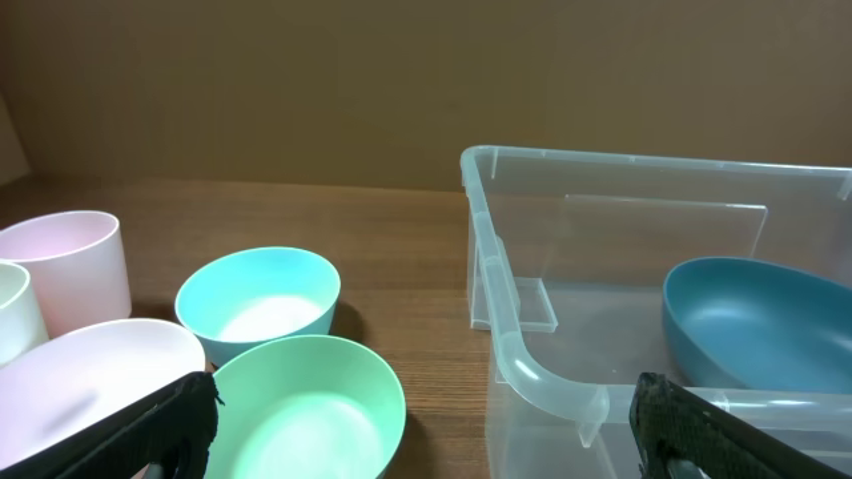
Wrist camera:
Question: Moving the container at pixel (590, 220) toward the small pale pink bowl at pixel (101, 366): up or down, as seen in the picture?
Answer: Down

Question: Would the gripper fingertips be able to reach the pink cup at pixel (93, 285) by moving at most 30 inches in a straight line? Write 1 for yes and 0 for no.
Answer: 1

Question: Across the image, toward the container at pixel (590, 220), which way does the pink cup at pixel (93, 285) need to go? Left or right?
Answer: Right

